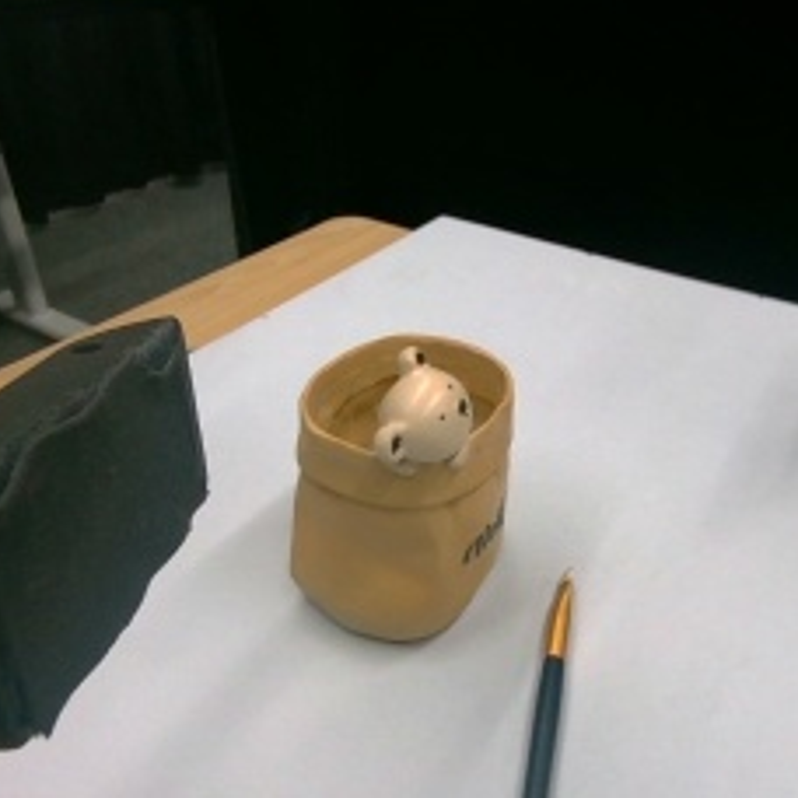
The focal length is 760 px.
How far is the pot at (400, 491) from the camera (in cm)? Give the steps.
Real span ≈ 6.8 cm
Edges: (298, 482), (504, 493)
Span in pixels = sqrt((504 - 298)^2 + (493 - 482)^2) = 206 px
Depth = focal length * real span / span in pixels = 760 * 6.8 / 206 = 25.1 cm
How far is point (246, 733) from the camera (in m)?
0.231
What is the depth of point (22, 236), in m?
1.543
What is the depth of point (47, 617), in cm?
6.4
